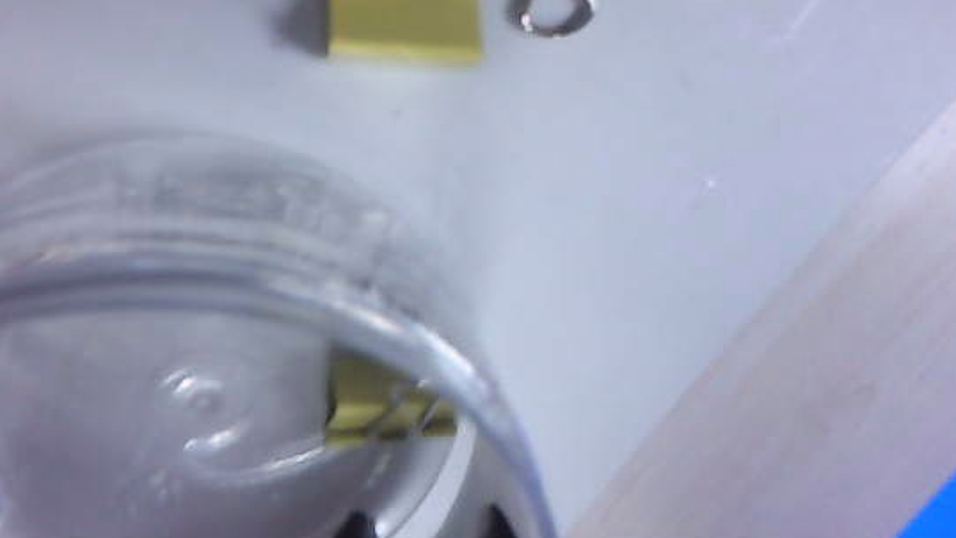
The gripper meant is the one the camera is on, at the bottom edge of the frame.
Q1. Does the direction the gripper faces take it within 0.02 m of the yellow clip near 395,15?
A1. No.

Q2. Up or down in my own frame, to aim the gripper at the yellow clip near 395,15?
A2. up

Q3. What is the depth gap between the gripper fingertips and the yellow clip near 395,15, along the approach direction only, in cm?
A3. 6.8

